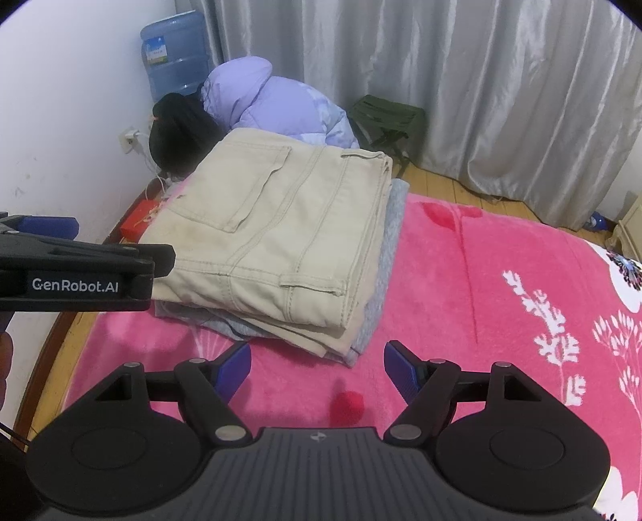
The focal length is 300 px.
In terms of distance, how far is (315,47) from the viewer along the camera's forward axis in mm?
847

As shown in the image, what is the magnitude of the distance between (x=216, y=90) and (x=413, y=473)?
73.3 cm

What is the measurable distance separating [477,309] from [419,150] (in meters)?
1.108

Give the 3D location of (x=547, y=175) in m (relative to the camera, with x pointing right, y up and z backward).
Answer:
(1.010, 0.433, -0.989)

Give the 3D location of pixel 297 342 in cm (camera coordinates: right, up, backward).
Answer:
(-1.5, -4.9, -21.2)

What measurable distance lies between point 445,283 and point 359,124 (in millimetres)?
998

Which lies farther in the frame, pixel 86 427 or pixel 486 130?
pixel 486 130

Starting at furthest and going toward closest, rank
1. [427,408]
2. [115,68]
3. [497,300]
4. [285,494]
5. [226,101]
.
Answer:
[115,68]
[226,101]
[497,300]
[427,408]
[285,494]

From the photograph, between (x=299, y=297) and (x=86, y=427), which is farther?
(x=299, y=297)

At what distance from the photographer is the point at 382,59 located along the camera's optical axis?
924 mm

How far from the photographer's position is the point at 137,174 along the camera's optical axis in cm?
96.7

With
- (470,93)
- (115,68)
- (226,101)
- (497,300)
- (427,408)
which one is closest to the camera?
(427,408)

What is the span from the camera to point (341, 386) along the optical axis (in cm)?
25.3

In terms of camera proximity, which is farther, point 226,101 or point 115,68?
point 115,68

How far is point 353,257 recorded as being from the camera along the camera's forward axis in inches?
8.75

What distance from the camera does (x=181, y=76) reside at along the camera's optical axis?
2.782ft

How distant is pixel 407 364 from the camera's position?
103mm

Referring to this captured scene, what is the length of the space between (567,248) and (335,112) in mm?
609

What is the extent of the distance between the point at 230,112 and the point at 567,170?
1.294m

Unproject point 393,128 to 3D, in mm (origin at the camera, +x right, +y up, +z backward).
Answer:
(277, 535, -996)

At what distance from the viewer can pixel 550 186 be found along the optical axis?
1002 mm

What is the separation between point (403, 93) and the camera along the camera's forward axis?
1.023 m

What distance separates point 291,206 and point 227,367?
18.6cm
